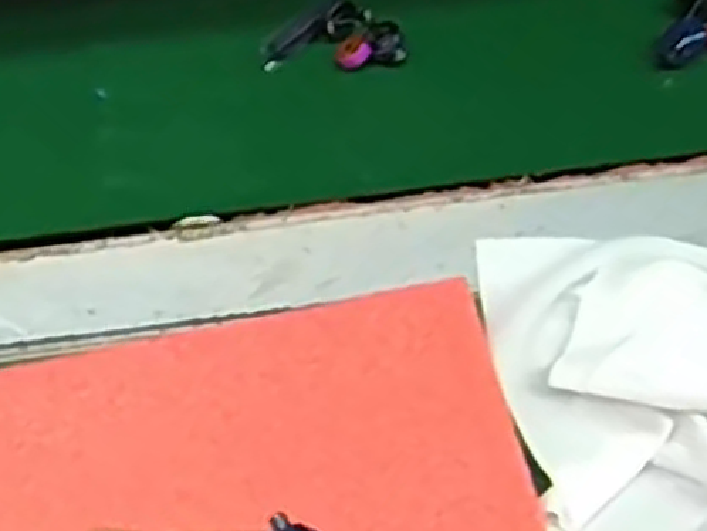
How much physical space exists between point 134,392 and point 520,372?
12.1 centimetres

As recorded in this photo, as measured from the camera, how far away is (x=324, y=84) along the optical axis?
396mm

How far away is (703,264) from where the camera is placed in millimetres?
356

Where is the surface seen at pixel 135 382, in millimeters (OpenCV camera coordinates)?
(-67, 36, 326)

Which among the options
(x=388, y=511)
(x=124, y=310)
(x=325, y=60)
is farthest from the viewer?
(x=325, y=60)

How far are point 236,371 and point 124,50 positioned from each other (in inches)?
5.72

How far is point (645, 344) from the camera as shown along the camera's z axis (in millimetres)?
334

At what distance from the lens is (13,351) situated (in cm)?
33.8

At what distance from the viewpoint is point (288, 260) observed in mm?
358

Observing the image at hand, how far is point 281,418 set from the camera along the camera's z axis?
0.322 m

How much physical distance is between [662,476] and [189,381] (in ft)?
0.479

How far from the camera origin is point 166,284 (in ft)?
1.157

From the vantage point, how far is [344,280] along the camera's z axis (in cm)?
35.6

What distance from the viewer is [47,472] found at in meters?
0.312

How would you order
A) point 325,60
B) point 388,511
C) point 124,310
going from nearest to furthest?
point 388,511, point 124,310, point 325,60

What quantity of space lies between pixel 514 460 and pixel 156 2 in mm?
225

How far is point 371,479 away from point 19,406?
0.110m

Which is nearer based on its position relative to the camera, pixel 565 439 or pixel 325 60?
pixel 565 439

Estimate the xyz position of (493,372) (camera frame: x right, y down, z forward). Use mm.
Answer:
(43, 33, 335)

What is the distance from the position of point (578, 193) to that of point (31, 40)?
21.1 cm

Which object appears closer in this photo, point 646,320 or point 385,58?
point 646,320

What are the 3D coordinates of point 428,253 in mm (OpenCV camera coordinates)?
(25, -4, 363)
